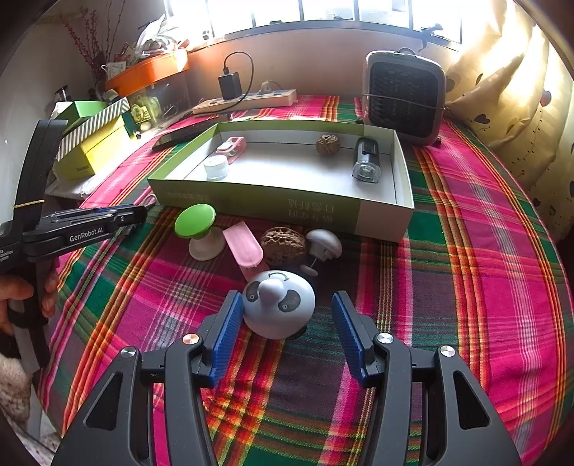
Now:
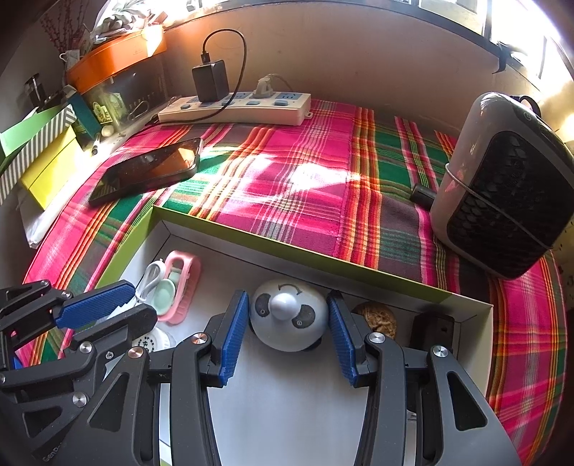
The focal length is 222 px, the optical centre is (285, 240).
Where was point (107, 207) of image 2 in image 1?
[168, 149]
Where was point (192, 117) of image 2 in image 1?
[218, 108]
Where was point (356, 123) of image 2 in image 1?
[325, 101]
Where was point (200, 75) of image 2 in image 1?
[224, 81]
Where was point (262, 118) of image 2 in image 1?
[266, 105]
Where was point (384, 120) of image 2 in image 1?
[344, 100]
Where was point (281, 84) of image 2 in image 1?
[276, 86]
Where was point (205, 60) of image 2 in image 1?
[225, 72]
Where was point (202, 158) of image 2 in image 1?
[232, 122]
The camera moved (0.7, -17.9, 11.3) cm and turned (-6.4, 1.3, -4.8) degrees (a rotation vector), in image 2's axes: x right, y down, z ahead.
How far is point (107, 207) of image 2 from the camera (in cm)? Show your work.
Match in image 1: (168, 149)
Lens distortion: too large to triangulate
Estimated depth ≈ 19.5 cm
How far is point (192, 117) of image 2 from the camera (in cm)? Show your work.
Match in image 1: (218, 108)
Lens distortion: too large to triangulate
Estimated depth ≈ 28.5 cm
